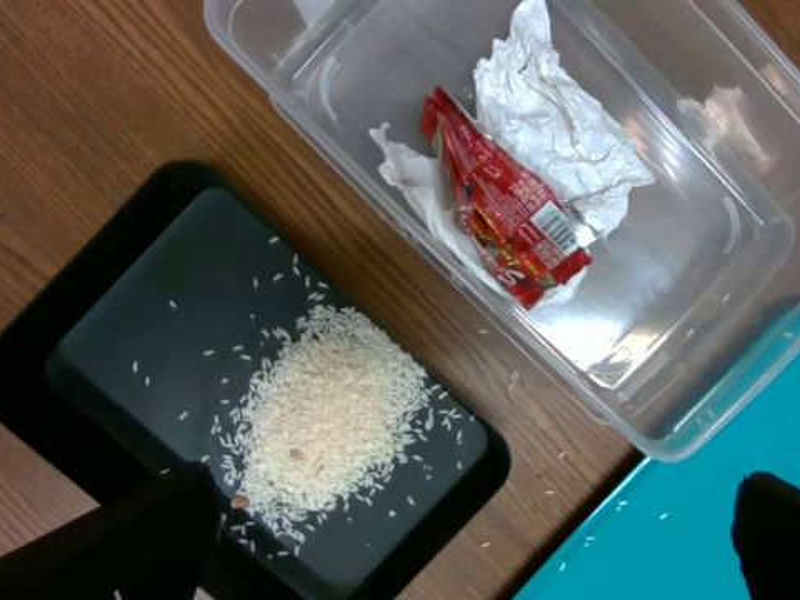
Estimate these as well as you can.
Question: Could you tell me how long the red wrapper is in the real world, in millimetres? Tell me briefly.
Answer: My estimate is 128 mm.

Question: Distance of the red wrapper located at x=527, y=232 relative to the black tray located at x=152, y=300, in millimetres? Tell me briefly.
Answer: They're about 239 mm apart.

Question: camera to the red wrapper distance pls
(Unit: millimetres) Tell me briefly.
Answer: I'd say 317 mm.

